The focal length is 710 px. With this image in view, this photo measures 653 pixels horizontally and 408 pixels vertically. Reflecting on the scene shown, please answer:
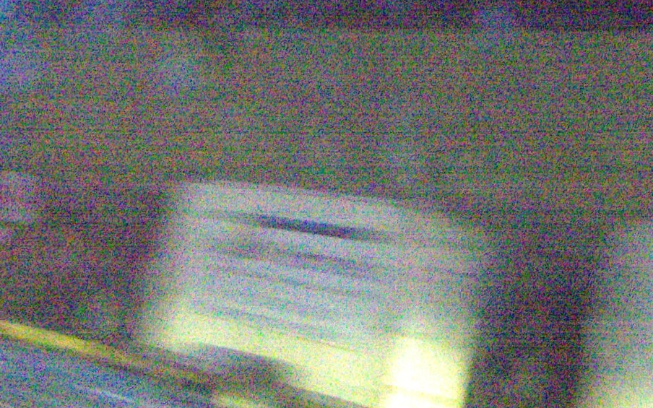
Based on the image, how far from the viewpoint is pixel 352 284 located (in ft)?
21.4

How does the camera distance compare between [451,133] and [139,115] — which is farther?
[139,115]

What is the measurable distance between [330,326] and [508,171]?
2.88 m

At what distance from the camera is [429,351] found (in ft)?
20.3

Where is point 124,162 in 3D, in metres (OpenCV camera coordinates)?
(-3.03, -0.57, 11.03)

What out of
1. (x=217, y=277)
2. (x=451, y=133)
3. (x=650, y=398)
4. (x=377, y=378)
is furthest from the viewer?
(x=451, y=133)

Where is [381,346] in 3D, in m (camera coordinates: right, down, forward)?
(0.49, 1.22, 6.22)

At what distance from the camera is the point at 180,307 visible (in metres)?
7.55

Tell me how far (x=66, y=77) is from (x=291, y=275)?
688 cm

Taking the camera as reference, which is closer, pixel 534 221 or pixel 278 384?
pixel 278 384

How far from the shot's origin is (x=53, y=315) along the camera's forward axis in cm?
1141

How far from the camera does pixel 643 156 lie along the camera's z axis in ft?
23.9

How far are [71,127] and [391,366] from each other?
7.64m

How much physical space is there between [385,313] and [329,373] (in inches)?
30.4

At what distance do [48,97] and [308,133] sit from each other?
5.15 meters

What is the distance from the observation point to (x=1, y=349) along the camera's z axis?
10421mm

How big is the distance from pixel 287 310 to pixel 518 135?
330 centimetres

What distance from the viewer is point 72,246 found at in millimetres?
11414

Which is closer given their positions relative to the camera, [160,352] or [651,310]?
[651,310]

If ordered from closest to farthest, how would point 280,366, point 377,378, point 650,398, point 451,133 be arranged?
point 650,398 < point 377,378 < point 280,366 < point 451,133

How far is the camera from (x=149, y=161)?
10.8m

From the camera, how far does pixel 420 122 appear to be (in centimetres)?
864

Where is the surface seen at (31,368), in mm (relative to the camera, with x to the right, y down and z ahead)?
(-3723, 2014, 9093)
